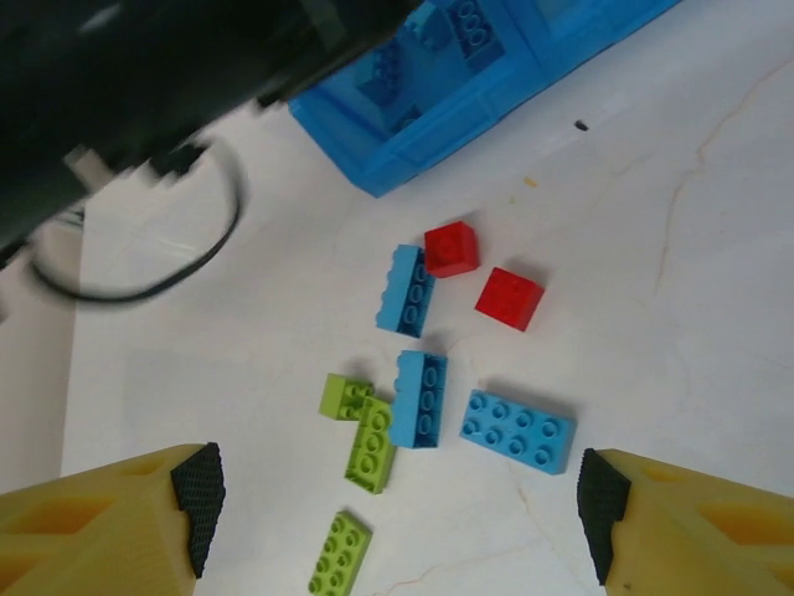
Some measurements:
[request] Does moving the lime green lego seen at x=349, y=539 rightward, as the camera sees it, eat into the gap between it and the light blue lego seen at x=534, y=437?
[A] yes
[B] no
[reply] [A]
[request] In Hebrew reading order, which of the light blue lego seen at x=534, y=437 or the light blue brick seen at x=410, y=282 would be read first?
[A] the light blue lego
[B] the light blue brick
[reply] [A]
[request] If a printer prints this photo starting from its bottom edge, which of the light blue brick seen at x=410, y=282 or the lime green lego seen at x=349, y=539 gets printed first?
[A] the light blue brick
[B] the lime green lego
[reply] [B]
[request] Sorting by position in the frame with the highest in the image listed first, which of the light blue brick seen at x=410, y=282 or the lime green lego seen at x=349, y=539 comes first?
[A] the light blue brick
[B] the lime green lego
[reply] [A]
